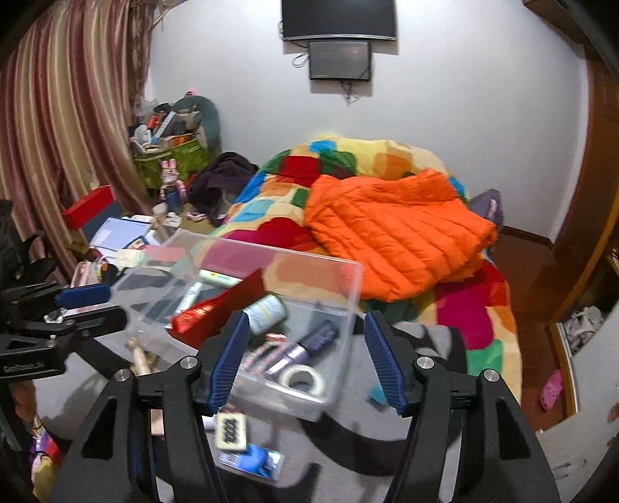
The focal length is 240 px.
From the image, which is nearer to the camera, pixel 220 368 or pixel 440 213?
pixel 220 368

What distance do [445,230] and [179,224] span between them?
102.7 centimetres

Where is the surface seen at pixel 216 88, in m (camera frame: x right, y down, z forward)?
(-0.680, -1.309, 1.433)

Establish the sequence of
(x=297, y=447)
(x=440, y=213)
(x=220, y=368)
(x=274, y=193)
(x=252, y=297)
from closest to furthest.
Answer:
(x=220, y=368), (x=297, y=447), (x=252, y=297), (x=440, y=213), (x=274, y=193)

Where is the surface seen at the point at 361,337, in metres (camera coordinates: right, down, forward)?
(0.064, 0.091, 0.254)

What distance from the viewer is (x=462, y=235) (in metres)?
0.408

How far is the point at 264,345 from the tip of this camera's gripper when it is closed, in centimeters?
12.9

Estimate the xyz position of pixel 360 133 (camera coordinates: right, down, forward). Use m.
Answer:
(0.389, -0.850, 1.459)

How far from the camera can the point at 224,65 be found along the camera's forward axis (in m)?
1.300

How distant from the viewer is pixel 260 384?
147 millimetres

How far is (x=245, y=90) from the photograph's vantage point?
4.648 ft

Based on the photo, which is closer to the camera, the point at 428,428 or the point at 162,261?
the point at 428,428

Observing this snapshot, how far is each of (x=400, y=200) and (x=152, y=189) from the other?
193.4 cm

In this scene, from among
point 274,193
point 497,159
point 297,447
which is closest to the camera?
point 297,447

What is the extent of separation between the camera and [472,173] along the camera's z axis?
1.353 meters

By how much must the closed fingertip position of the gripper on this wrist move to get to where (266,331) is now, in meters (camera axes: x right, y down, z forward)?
(-0.044, 0.048, 0.132)

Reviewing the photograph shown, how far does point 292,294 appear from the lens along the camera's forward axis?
1.014 ft

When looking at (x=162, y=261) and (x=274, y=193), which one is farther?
(x=274, y=193)

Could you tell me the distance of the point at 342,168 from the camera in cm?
79.1

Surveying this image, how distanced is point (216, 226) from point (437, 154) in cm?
148.9

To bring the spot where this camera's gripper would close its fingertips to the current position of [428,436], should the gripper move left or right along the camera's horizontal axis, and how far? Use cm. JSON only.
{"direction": "right", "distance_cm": 3.1}

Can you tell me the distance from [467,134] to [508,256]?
0.940m

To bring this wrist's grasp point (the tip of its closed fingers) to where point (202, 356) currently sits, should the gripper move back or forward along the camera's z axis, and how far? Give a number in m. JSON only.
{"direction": "back", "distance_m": 0.052}

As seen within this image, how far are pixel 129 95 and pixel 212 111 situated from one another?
847mm

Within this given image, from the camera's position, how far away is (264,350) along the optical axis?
0.234m

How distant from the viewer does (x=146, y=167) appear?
1509mm

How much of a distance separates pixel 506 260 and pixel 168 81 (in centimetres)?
308.8
